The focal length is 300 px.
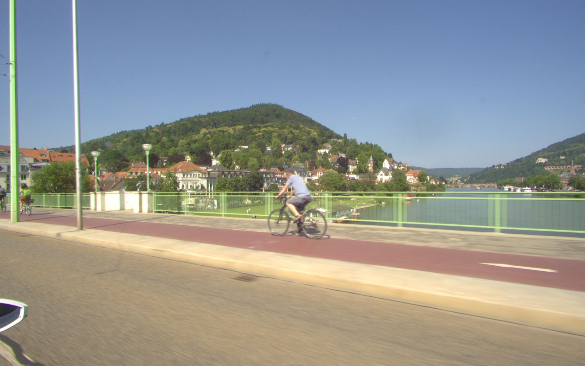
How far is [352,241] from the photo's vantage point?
7156 mm

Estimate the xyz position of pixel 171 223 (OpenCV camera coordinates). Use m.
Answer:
(-4.45, 1.24, 11.00)

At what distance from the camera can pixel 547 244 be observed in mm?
6578

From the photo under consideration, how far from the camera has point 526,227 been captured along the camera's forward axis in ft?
24.9

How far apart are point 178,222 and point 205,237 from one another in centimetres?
365

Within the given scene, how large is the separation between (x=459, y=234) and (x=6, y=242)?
13.2 meters

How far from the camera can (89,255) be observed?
23.4 feet

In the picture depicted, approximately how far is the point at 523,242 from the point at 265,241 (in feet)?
19.6

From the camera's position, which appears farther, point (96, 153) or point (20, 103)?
point (96, 153)

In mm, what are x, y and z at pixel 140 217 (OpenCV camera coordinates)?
(-6824, 1250, 13403)

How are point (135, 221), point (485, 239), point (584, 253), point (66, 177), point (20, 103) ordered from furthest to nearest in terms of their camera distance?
point (66, 177)
point (20, 103)
point (135, 221)
point (485, 239)
point (584, 253)

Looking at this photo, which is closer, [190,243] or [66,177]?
[190,243]

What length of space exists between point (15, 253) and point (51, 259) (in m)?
1.58

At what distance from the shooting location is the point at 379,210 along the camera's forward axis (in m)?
9.55

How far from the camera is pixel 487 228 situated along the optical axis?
7996 mm

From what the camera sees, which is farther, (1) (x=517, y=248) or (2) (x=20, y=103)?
(2) (x=20, y=103)

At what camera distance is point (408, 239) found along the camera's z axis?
7338mm

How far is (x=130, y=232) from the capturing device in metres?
9.22

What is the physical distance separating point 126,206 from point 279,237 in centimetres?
1450

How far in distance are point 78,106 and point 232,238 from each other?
23.4ft

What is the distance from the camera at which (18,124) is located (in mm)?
13311

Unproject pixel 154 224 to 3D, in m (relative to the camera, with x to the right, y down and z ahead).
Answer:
(-5.05, 1.26, 10.88)

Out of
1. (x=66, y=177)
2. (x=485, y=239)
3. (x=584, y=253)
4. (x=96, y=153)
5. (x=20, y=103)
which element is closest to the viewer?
(x=584, y=253)
